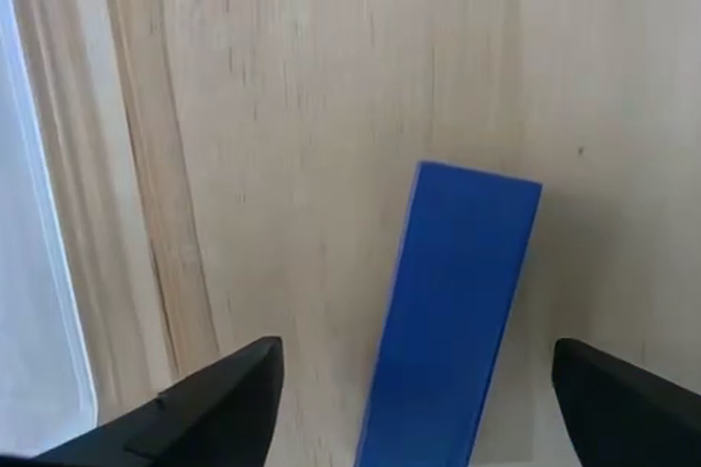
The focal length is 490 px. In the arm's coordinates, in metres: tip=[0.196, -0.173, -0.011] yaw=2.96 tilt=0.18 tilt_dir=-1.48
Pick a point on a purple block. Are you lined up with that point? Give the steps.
Purple block: at (446, 337)
Going straight down, the gripper lands at: (428, 363)
Offset right in the picture ≈ 0.003 m
Offset up in the picture ≈ 0.009 m
Picture right, in the arm's axes = (cos(yaw), sin(yaw)) = (cos(2.96), sin(2.96)) = (-0.984, 0.181)
Picture up, in the arm's axes = (-sin(yaw), cos(yaw)) = (-0.181, -0.984)
Move = offset right × picture right + offset up × picture up = 0.003 × (-0.984, 0.181) + 0.009 × (-0.181, -0.984) = (-0.005, -0.008) m
Target = tip + move = (0.196, -0.173) + (-0.005, -0.008) = (0.191, -0.181) m
Length of the move = √((-0.005)² + (-0.008)²) = 0.009 m
Lined up (within 0.02 m)? 0.009 < 0.02, so yes
